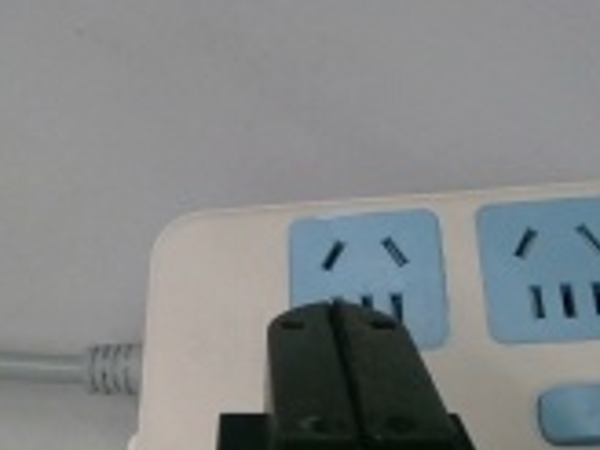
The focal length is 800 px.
From this vantage point, how far off is the spot at pixel (371, 107)?
Answer: 0.232 meters.
So how far is the power strip at (572, 327) from the spot at pixel (451, 49)?
Answer: About 0.104 meters apart.
How much is the distance from the spot at pixel (45, 78) to the spot at pixel (371, 107)?
Answer: Straight line: 0.104 meters.
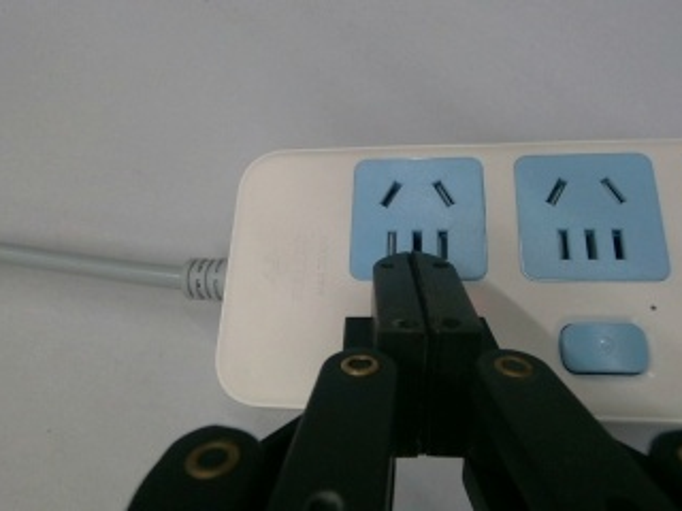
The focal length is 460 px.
From this vantage point, how far off is the white power strip at (284, 277)?
Answer: 0.117 meters.
So how far is the white power strip at (284, 277) from the blue socket at (418, 216)?
Answer: About 0.037 meters apart.
How much is the distance from the small blue switch button at (602, 348) to the spot at pixel (209, 79)?
Answer: Straight line: 0.160 meters.
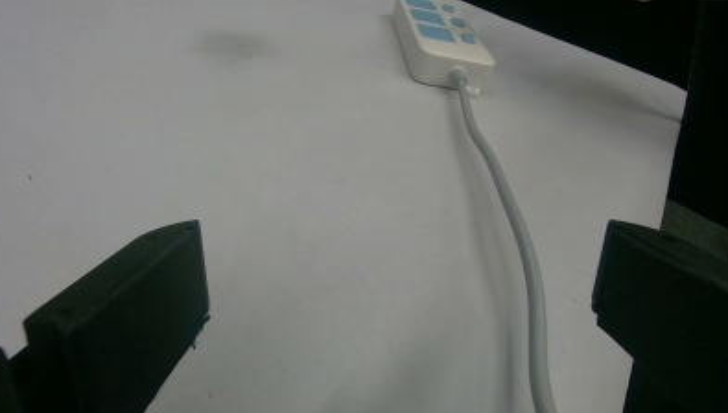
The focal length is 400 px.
From this vantage point, how far off is the power strip at (443, 37)?
Answer: 0.366 meters.
So how far is the power strip at (443, 37) from the spot at pixel (502, 148)?
Answer: About 0.133 meters apart.
How much is the distance from the spot at pixel (292, 384) to the spot at pixel (78, 240)?
Answer: Straight line: 0.112 meters.
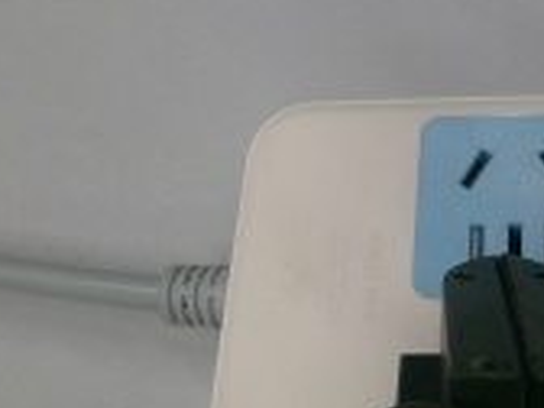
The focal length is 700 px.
From this vantage point, how far off is the strip at (341, 280)?
Answer: 0.117 meters.
So how far is the strip at (341, 280) from the spot at pixel (542, 186)?
Answer: About 0.037 meters apart.
How much is the distance from the spot at pixel (72, 250) to the spot at pixel (422, 82)?
Answer: Straight line: 0.088 meters.
